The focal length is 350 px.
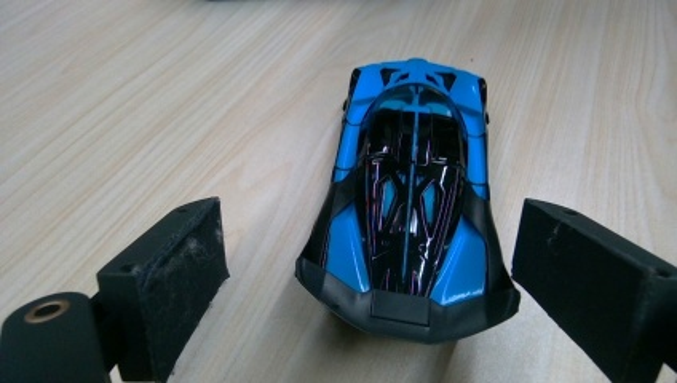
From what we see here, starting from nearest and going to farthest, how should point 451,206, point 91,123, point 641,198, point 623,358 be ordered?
1. point 623,358
2. point 451,206
3. point 641,198
4. point 91,123

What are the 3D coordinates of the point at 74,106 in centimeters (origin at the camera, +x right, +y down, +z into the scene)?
(-16.5, -5.4, 21.4)

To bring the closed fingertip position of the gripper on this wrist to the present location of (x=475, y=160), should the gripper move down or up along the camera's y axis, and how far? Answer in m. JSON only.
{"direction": "up", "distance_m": 0.020}

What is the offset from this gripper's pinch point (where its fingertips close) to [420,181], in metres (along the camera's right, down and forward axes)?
(0.020, -0.011, 0.012)

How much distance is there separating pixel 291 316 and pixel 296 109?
0.380 ft

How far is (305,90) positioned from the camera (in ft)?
0.683

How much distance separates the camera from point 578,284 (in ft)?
0.245

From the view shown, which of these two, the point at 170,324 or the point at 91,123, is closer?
the point at 170,324

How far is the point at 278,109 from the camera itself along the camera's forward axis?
200mm

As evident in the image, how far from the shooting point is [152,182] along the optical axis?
6.95 inches

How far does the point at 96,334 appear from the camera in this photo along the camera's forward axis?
0.054 metres

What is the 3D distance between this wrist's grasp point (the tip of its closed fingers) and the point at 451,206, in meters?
0.031

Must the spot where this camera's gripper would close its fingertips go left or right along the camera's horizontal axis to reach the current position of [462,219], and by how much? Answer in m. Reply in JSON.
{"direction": "right", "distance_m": 0.033}

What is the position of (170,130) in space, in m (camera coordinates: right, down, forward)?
(-0.096, -0.035, 0.197)

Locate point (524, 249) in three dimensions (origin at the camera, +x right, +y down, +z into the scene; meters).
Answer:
(0.050, 0.016, 0.092)

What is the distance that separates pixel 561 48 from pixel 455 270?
0.186 meters

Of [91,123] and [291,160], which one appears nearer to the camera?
[291,160]

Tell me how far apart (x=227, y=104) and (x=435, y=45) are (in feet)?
0.451

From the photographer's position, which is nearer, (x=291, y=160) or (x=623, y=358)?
(x=623, y=358)

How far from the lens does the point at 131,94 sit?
216 millimetres

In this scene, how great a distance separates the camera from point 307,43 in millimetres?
235

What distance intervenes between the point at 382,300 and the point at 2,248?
0.180 m

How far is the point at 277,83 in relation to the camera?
21.3cm

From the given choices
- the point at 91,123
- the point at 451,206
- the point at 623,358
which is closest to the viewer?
the point at 623,358

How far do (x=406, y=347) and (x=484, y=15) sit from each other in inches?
8.91

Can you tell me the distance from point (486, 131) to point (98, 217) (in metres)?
0.186

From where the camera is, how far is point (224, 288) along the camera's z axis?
0.144 m
